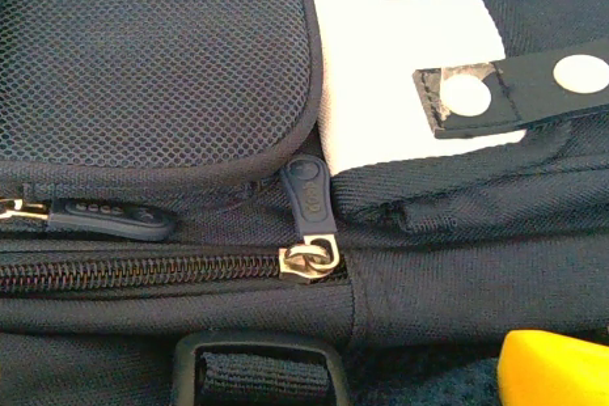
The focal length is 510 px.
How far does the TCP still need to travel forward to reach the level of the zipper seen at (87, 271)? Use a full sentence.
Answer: The along-axis distance from the fingertips to the zipper seen at (87, 271) works out to 35 millimeters.
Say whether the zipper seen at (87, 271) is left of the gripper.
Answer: Yep
